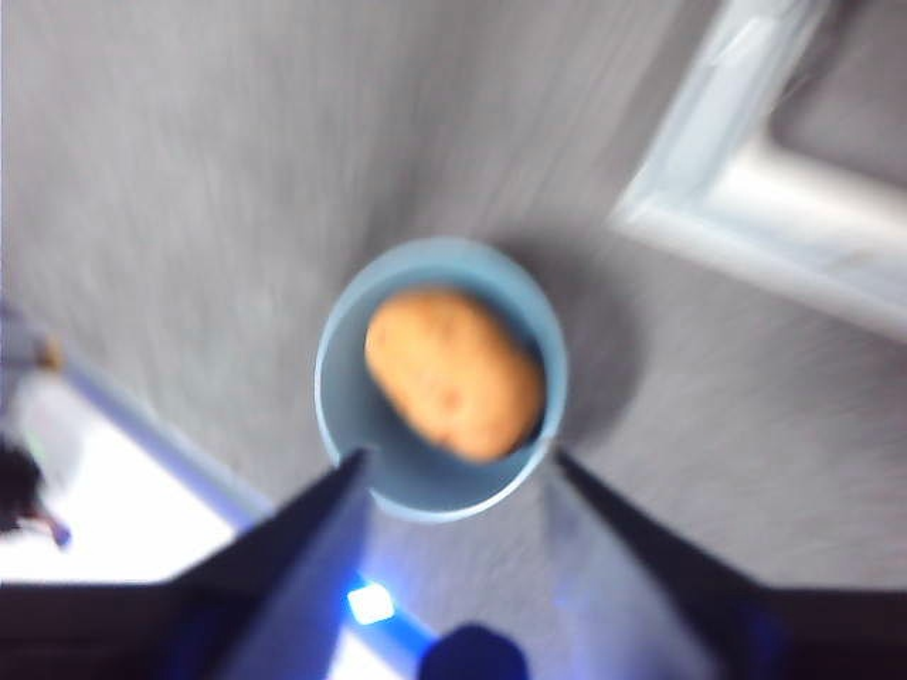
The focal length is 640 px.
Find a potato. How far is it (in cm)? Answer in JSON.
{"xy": [458, 378], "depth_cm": 27.0}
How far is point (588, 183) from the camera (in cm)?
31.7
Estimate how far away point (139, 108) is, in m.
0.46
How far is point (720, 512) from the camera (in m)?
0.28
